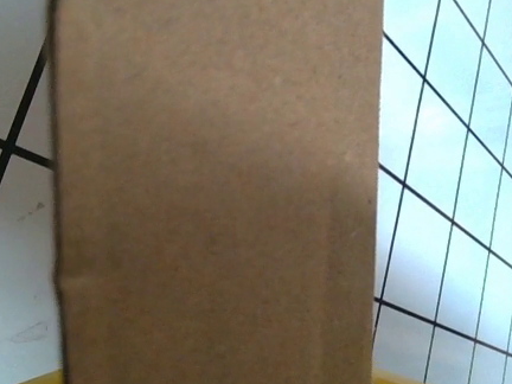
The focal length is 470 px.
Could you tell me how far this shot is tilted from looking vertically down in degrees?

45°

